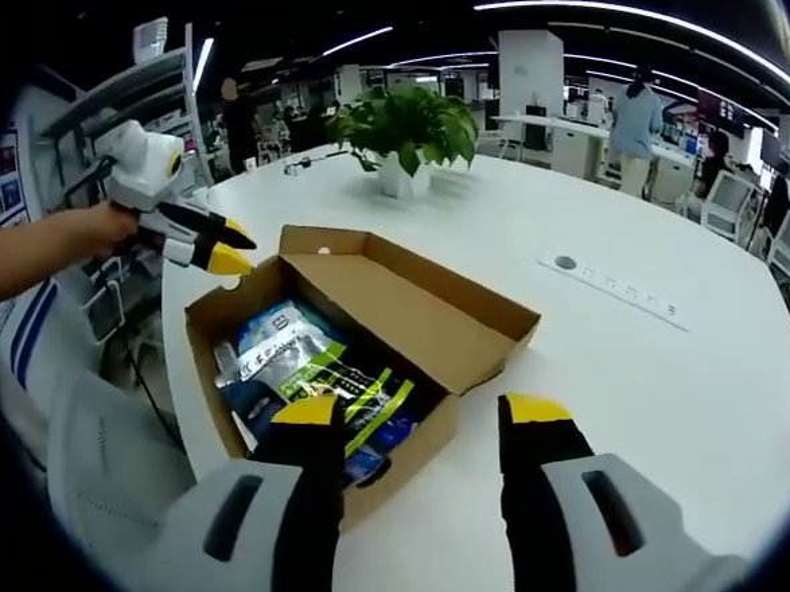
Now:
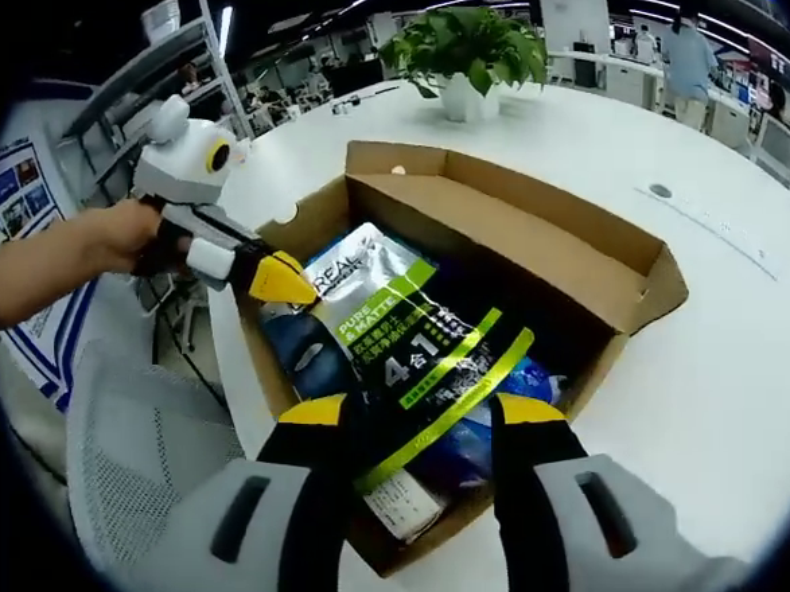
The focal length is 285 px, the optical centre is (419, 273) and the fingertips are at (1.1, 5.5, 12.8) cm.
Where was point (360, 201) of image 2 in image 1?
[291, 275]
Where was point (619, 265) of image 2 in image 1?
[497, 335]
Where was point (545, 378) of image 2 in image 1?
[409, 424]
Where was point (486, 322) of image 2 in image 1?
[384, 375]
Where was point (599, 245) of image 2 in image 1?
[483, 319]
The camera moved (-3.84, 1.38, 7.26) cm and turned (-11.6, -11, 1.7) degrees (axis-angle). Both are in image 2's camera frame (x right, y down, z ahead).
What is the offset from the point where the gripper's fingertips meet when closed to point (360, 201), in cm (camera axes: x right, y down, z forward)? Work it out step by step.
Same point in image 1: (291, 275)
Lens distortion: too large to triangulate
Estimated depth: about 28.5 cm
Right of the camera: about -6.2 cm
Down from the camera: about -7.5 cm
Offset = (right, down, depth) - fingertips = (-6.2, -7.5, 28.5) - (1.1, 5.5, 12.8) = (-7.3, -13.0, 15.7) cm
Would the fingertips close on that exact spot? no
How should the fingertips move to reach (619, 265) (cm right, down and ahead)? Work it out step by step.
Same point in image 1: (497, 335)
Lens distortion: too large to triangulate
Estimated depth: about 21.3 cm
Right of the camera: about 18.3 cm
Down from the camera: about -0.7 cm
Offset = (right, down, depth) - fingertips = (18.3, -0.7, 21.3) - (1.1, 5.5, 12.8) = (17.2, -6.2, 8.5) cm
Would the fingertips close on that exact spot? no
